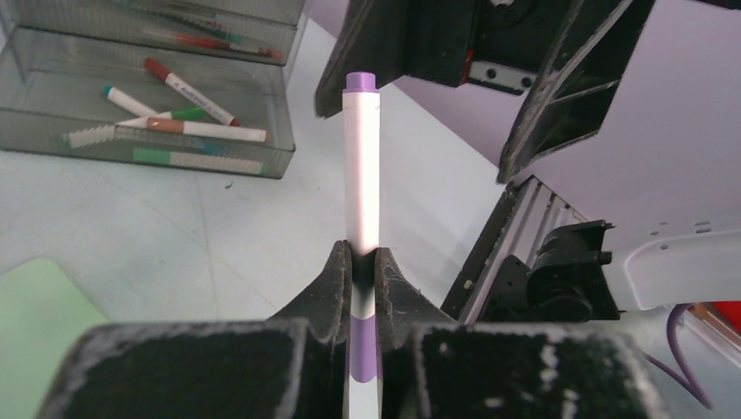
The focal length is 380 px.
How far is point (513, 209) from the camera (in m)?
0.57
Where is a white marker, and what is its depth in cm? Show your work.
Pixel: (168, 126)
Edge pixels: (147, 123), (269, 137)
Span in the image = sqrt((269 - 147)^2 + (137 - 123)^2) = 123 px
Real span ≈ 12.0 cm
Distance = focal length * real span / span in the image = 380 * 12.0 / 123 = 37.1 cm
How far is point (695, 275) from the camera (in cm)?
27.3
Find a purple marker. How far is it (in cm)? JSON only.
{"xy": [361, 98], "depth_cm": 12.6}
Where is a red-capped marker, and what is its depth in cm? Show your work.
Pixel: (153, 65)
Edge pixels: (145, 60), (236, 126)
Span in the image = sqrt((236 - 145)^2 + (126 - 60)^2) = 112 px
Real span ≈ 12.2 cm
Distance = focal length * real span / span in the image = 380 * 12.2 / 112 = 41.4 cm
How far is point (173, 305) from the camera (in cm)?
29.8
